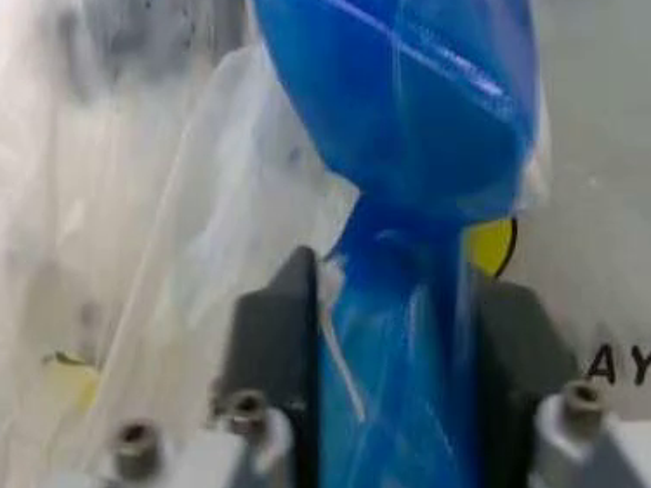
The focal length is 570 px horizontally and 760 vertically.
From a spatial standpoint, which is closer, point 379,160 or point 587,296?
point 379,160

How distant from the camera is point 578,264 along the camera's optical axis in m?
0.215

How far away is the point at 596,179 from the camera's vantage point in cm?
20.3

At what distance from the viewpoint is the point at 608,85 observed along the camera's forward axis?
191mm

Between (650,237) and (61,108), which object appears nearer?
(650,237)

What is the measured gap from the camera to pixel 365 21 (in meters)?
0.104

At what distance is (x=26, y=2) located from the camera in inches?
9.63

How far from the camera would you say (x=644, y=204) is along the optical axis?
200mm

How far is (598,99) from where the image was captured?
0.636ft

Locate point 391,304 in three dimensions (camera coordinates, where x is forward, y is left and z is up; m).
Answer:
(0.117, -0.013, -0.010)

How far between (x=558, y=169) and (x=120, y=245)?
0.626 feet

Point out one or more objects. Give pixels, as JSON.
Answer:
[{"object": "garbage bag", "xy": [405, 68]}]

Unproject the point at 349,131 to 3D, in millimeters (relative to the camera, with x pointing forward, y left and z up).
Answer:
(111, -4, 16)

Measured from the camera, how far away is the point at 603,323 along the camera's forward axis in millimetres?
220

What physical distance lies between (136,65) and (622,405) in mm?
224

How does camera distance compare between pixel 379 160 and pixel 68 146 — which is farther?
pixel 68 146

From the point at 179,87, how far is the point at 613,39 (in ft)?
0.518

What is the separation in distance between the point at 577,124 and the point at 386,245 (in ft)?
0.361
